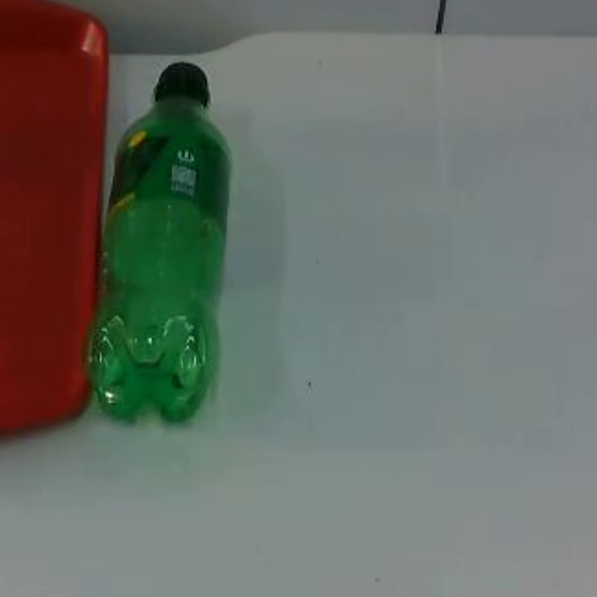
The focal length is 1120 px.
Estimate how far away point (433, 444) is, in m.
0.499
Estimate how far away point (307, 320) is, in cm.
55.4
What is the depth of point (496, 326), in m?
0.545
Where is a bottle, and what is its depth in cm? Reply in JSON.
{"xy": [152, 344], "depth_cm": 48.1}
